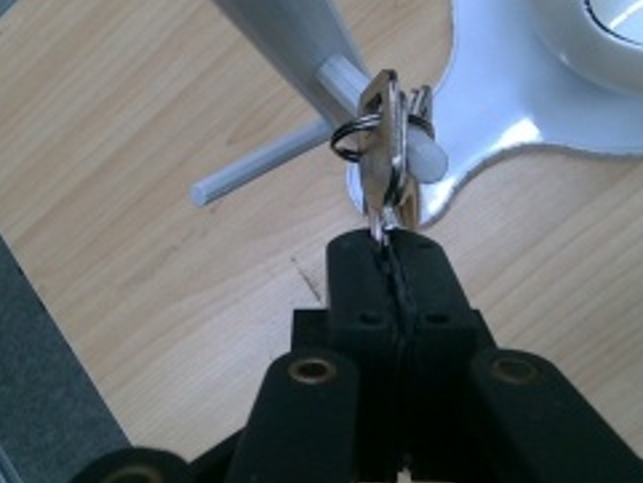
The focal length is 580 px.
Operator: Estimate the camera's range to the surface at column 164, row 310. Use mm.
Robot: 352
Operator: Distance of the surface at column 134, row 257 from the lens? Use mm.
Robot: 360
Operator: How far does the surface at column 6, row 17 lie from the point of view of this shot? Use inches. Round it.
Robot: 16
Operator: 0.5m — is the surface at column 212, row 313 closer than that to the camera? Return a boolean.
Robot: True
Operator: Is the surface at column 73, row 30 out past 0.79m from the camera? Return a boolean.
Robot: False
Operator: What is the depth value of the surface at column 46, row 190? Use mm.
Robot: 380
